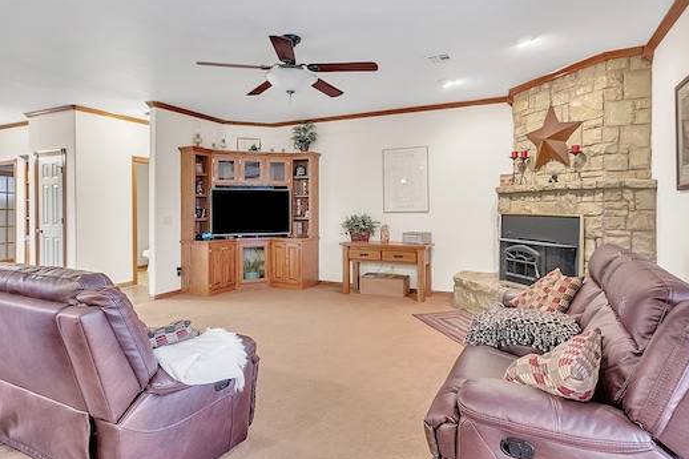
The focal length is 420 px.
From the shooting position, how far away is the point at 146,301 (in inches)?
214

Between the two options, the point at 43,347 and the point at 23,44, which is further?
the point at 23,44

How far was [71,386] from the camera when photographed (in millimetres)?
1662

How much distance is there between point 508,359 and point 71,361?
1.96 metres

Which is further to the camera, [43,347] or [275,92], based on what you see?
[275,92]

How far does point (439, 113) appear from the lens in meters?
5.60

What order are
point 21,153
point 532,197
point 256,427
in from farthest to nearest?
point 21,153
point 532,197
point 256,427

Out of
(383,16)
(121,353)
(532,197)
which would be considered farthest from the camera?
(532,197)

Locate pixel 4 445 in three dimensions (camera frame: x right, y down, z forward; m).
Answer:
(-1.71, 1.08, 2.13)

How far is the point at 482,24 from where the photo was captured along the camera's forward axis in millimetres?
3104

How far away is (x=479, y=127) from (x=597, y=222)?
2.06 meters

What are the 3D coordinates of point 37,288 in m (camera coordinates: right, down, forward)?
(-1.22, 0.23, 1.66)

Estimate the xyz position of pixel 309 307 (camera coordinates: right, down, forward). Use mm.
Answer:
(-422, 934, 5052)

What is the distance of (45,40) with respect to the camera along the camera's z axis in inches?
131

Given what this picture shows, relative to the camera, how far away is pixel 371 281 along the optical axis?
5.76 m

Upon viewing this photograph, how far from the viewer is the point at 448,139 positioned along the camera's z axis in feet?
18.2

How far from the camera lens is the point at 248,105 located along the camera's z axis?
549 centimetres

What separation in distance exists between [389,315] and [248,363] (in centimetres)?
277

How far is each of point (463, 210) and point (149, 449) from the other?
4.62 meters

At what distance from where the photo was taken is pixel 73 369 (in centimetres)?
159

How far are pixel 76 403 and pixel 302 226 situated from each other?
4850mm

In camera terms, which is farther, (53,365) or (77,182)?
(77,182)

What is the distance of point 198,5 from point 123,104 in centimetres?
323
